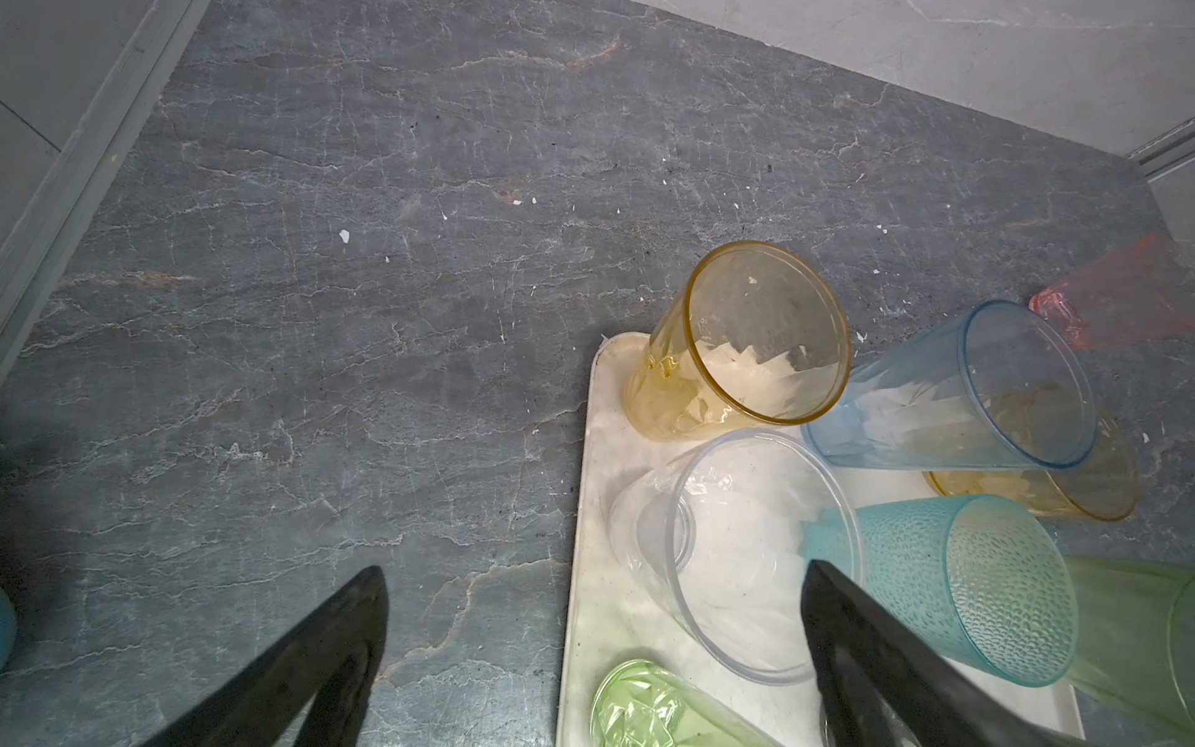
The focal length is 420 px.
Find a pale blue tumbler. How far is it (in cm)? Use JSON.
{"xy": [977, 398], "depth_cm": 20.4}
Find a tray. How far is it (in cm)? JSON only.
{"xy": [620, 629], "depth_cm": 26.5}
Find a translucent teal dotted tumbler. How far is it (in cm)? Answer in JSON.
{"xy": [968, 574], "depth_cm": 20.2}
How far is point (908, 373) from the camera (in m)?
0.240
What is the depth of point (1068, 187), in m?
0.531
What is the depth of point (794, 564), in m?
0.198
